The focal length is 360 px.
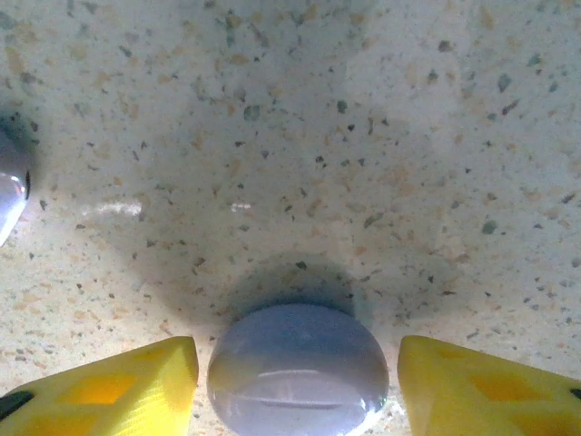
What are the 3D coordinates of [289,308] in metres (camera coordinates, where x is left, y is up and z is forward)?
(0.001, -0.022, 0.090)

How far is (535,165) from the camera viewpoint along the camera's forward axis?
7.7cm

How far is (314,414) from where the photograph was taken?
8.2 centimetres

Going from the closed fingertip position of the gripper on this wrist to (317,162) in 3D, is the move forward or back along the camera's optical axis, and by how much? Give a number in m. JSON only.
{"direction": "back", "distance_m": 0.017}

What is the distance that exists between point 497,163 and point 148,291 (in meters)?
0.091

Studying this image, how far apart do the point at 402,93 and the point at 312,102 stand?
18 millimetres

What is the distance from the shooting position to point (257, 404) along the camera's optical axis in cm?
8.1

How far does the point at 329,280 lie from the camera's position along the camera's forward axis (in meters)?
0.094

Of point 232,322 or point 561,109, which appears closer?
point 561,109

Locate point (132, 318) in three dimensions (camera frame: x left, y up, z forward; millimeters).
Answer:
(46, -28, 101)

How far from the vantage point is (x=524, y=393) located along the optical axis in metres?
0.066

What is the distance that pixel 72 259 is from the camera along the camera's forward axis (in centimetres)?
9.0

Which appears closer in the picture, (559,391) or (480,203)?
(559,391)

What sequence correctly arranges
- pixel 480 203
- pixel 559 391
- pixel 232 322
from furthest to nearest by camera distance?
1. pixel 232 322
2. pixel 480 203
3. pixel 559 391

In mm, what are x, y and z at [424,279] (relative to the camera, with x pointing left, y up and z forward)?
(-35, -15, 93)

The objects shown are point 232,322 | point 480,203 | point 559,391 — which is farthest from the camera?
point 232,322

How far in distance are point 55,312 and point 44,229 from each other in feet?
0.094

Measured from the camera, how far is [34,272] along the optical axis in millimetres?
92

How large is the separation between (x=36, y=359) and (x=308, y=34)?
122mm

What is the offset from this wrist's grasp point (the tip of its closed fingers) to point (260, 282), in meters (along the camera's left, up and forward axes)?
(0.010, 0.018, 0.001)

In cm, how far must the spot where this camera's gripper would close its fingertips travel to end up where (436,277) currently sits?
4.2

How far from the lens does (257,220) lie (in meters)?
0.084

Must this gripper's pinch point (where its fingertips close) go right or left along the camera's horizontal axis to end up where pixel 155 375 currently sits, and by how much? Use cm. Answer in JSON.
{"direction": "left", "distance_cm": 2.8}

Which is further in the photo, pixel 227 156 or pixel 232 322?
pixel 232 322

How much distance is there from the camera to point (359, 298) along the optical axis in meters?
0.097

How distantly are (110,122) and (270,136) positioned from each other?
0.032 m
